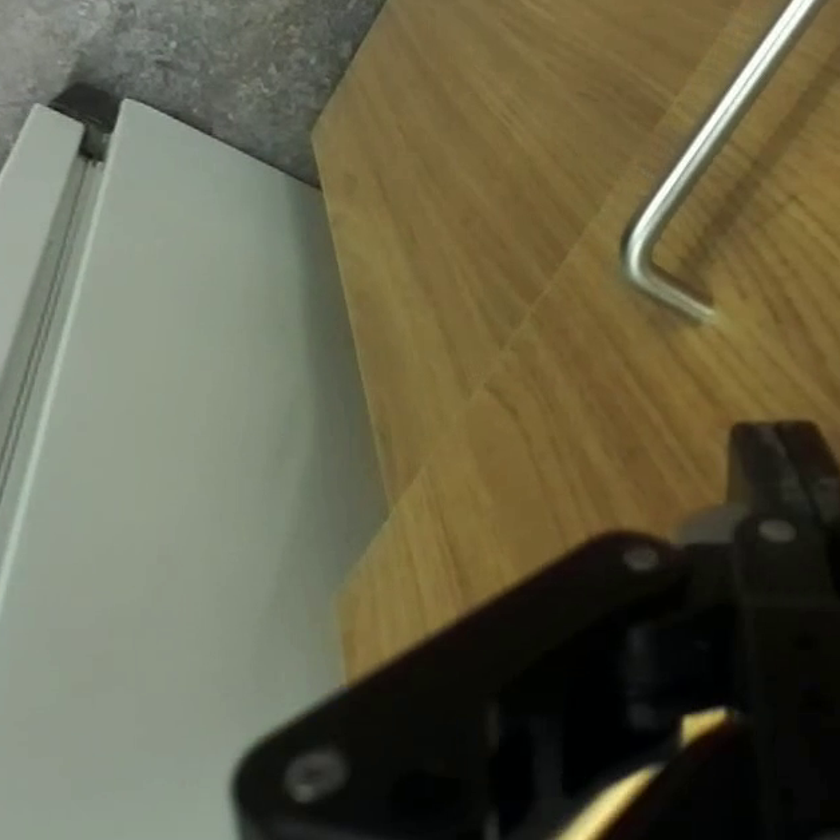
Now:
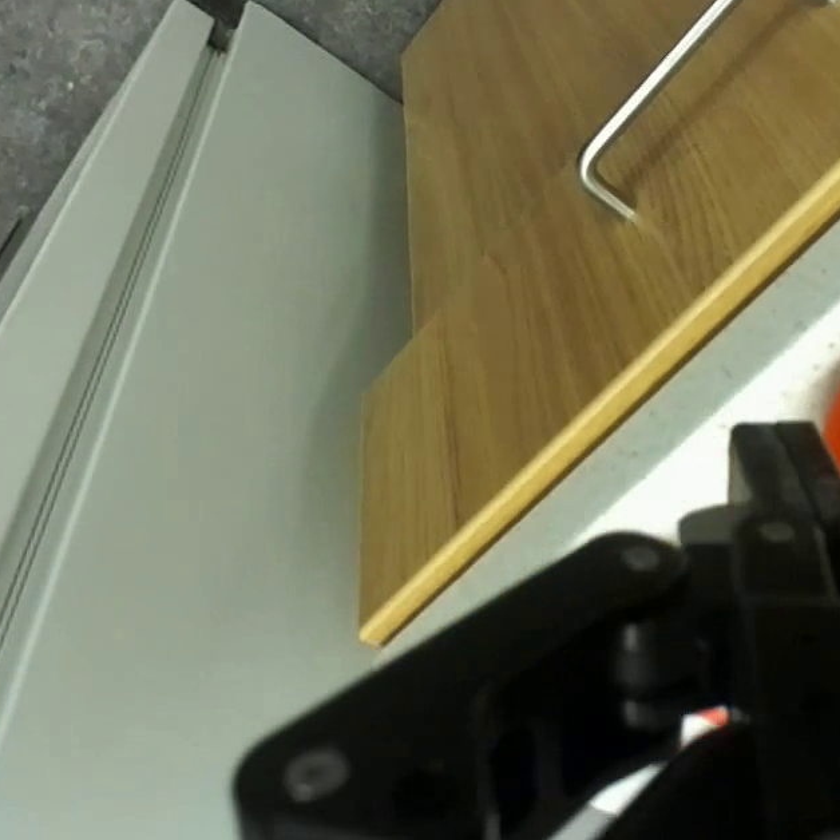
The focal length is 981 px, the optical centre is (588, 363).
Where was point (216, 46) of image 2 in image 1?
[90, 155]
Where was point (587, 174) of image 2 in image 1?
[639, 264]
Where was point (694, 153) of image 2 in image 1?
[794, 209]
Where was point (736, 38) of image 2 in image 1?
[814, 34]
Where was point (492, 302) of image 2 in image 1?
[503, 454]
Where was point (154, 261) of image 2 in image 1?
[28, 448]
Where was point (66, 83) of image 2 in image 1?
out of view
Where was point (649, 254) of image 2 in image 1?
[761, 375]
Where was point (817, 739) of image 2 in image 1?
on the gripper
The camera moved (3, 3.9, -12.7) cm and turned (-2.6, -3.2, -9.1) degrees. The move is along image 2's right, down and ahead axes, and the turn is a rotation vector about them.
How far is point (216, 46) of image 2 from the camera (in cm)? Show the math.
In image 1: (90, 155)
Lens distortion: small
Without the rotation = (90, 155) rotated by (2.6, 3.2, 9.1) degrees = (193, 43)
Shift in x = 193 - 216 = -23 px
Pixels from centre = 193 - 588 = -395 px
Depth = (focal length · move right - pixels from centre · move ahead) / shift = (981 · 3 - (-395) · (-12.7)) / (-23) = (2943 - 5016.5) / (-23) = -2073.5 / (-23) = 90.2 cm
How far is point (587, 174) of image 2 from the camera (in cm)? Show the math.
In image 1: (639, 264)
Lens distortion: small
Without the rotation = (639, 264) rotated by (2.6, 3.2, 9.1) degrees = (713, 232)
Shift in x = 713 - 587 = 126 px
Pixels from centre = 713 - 588 = 125 px
Depth = (focal length · move right - pixels from centre · move ahead) / shift = (981 · 3 - 125 · (-12.7)) / 126 = (2943 - (-1587.5)) / 126 = 4530.5 / 126 = 36.0 cm
